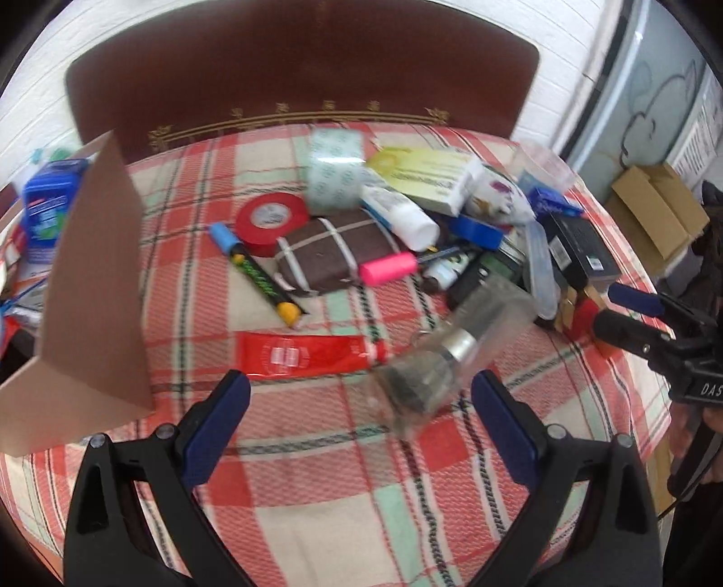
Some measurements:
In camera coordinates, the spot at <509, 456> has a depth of 70 mm.
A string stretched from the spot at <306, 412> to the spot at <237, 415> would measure 86 mm.
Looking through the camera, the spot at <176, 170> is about 291 mm away.
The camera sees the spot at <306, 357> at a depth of 186 mm.
